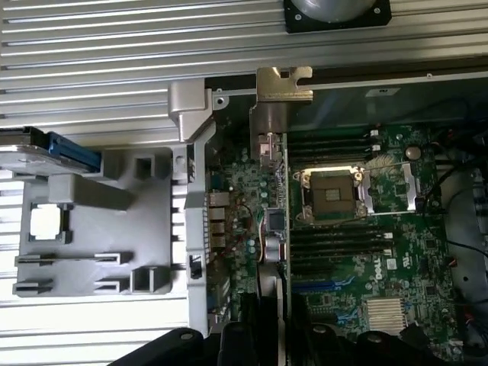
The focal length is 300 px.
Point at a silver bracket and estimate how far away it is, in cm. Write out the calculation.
Location: (191, 102)
Edge pixels: (189, 80), (192, 140)
Size in the image = √((192 − 189)² + (140 − 80)²) = 60 px
Physical size ≈ 5.5 cm
Distance = focal length × physical size / size in the image = 300 × 5.5 / 60 = 27.5 cm
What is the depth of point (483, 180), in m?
0.40
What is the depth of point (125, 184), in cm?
43.3
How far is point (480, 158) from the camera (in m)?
0.39
